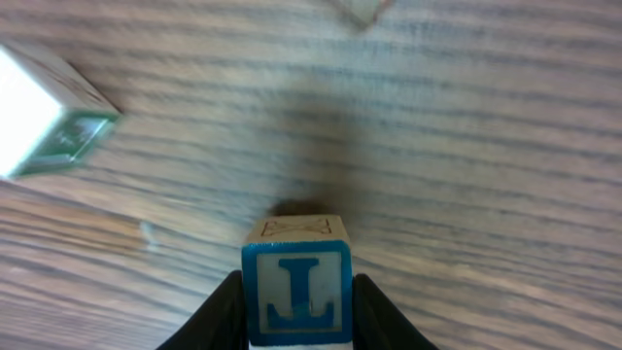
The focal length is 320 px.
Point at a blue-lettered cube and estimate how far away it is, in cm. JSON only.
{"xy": [296, 259], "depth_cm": 8.3}
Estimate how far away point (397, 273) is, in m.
0.126
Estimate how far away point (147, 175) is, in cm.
12.3
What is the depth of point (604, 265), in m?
0.123
